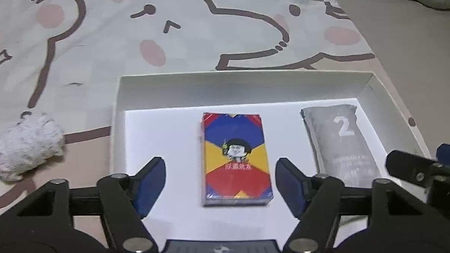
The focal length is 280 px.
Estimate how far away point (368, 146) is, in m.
0.283
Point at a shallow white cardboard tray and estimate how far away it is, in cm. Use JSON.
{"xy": [157, 116], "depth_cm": 28.7}
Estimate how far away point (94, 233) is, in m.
0.193
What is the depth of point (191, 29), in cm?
38.6
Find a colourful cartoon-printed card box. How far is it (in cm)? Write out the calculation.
Pixel: (236, 167)
Endpoints: (203, 159), (267, 158)
Apparent span = √((267 - 203)² + (159 - 158)²) = 64 px
Real span ≈ 5.9 cm
Depth = focal length · real span / apparent span = 280 · 5.9 / 64 = 25.8 cm
